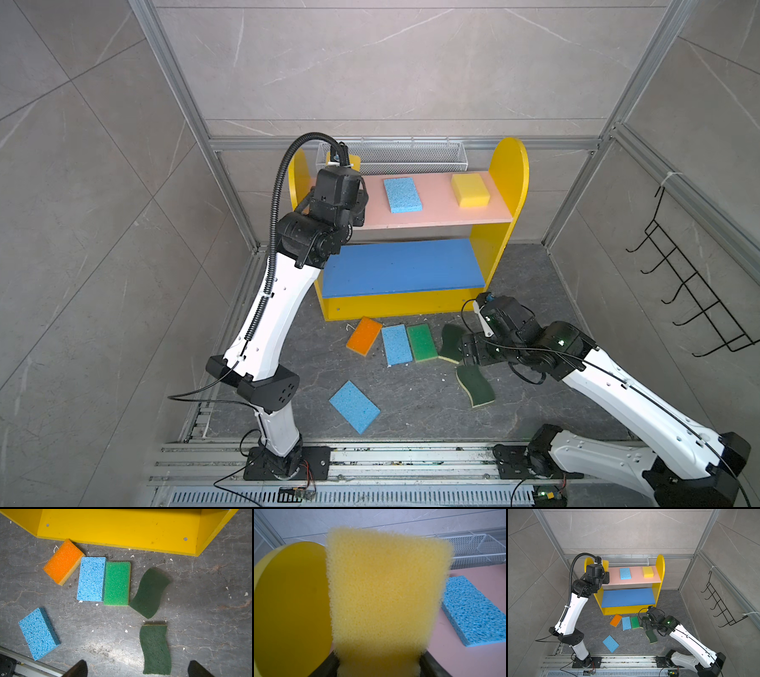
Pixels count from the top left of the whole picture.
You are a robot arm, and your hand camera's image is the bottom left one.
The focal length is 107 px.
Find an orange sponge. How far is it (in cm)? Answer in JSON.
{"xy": [63, 561], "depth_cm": 31.4}
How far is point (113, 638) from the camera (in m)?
0.30
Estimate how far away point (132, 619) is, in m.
0.30
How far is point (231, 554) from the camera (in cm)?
28.4
